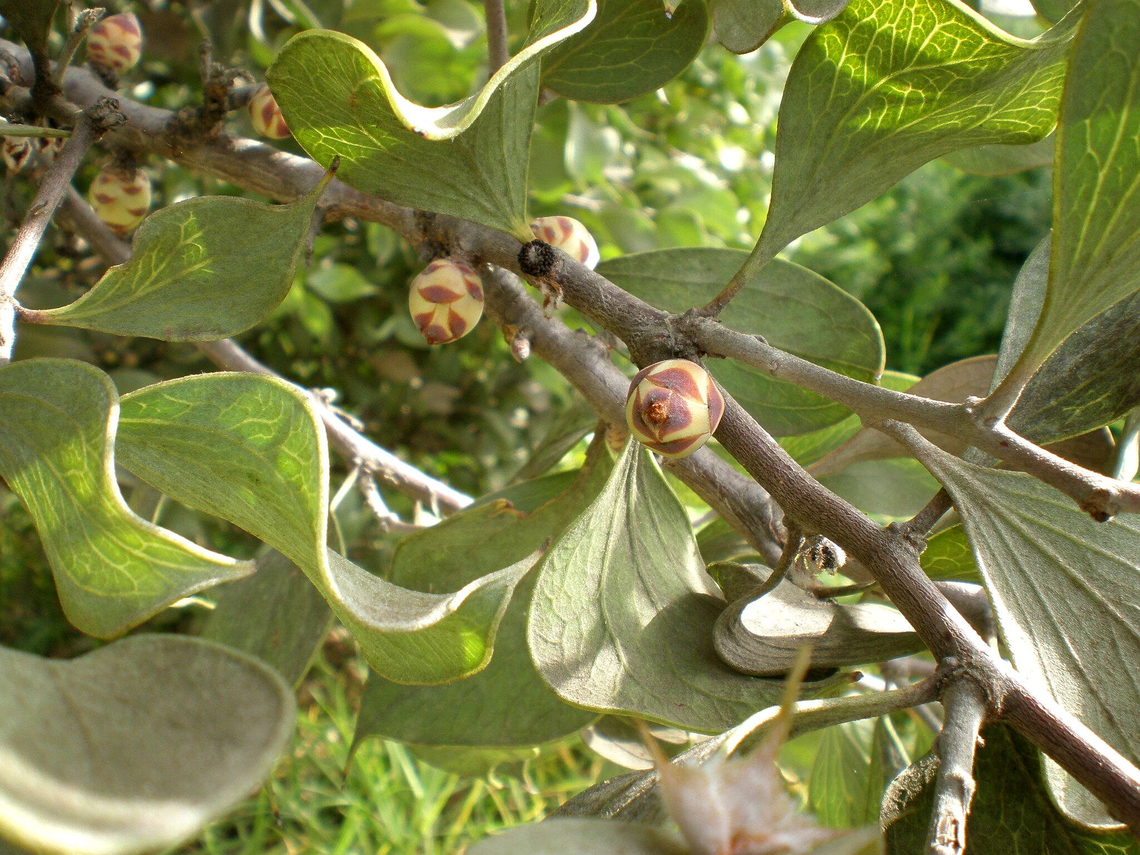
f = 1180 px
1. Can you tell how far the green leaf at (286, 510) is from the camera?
13.0 cm.
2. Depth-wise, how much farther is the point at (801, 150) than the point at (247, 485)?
2.9 cm.
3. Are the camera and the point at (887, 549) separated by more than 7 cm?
Yep.
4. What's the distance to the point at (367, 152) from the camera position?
15.8 cm.
